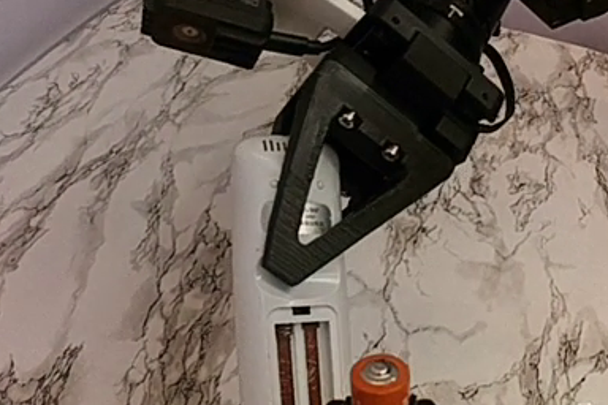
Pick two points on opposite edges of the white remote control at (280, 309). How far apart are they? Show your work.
Physical span ≈ 4.3 cm
Edges: (235, 313), (347, 304)
Apparent span = √((347 - 235)² + (313 - 304)²) = 112 px
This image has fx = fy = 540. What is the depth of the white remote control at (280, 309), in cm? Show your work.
Distance from the camera = focal length · physical span / apparent span = 540 · 4.3 / 112 = 20.7 cm
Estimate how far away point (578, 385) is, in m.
0.314
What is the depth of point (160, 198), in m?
0.421
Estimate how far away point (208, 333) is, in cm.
33.4
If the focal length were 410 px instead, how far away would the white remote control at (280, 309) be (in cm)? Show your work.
Distance from the camera = focal length · physical span / apparent span = 410 · 4.3 / 112 = 15.7 cm
